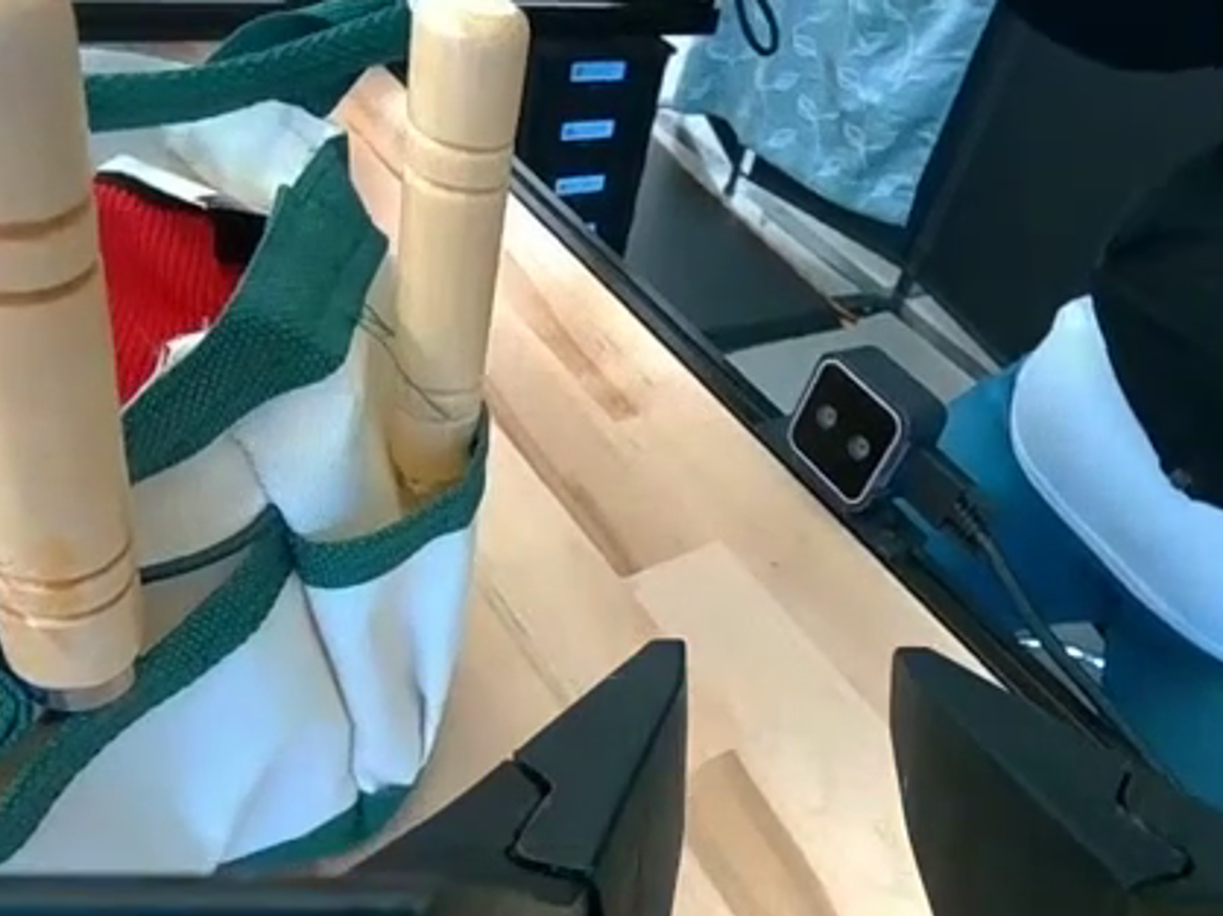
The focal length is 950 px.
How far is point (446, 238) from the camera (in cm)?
16.2
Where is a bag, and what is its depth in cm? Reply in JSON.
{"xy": [247, 762], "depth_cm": 17.9}
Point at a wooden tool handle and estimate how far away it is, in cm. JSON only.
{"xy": [469, 57], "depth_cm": 14.3}
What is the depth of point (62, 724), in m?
0.14
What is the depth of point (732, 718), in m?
0.29
